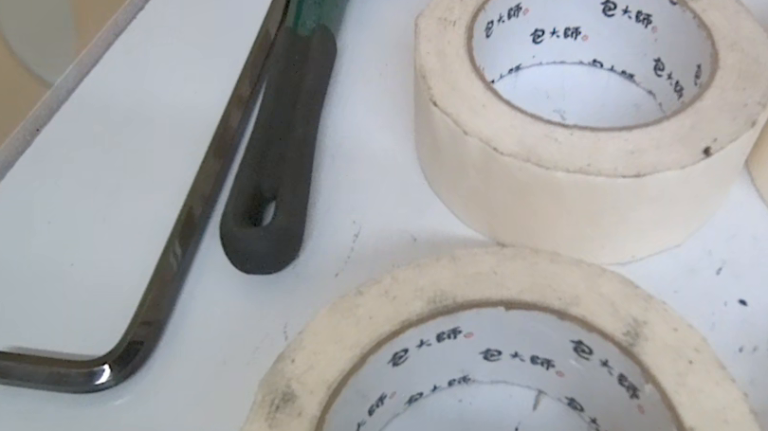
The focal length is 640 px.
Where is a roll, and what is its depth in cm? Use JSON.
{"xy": [626, 53], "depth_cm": 24.6}
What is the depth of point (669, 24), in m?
0.225
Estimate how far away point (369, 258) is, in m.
0.208
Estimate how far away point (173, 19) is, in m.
0.282
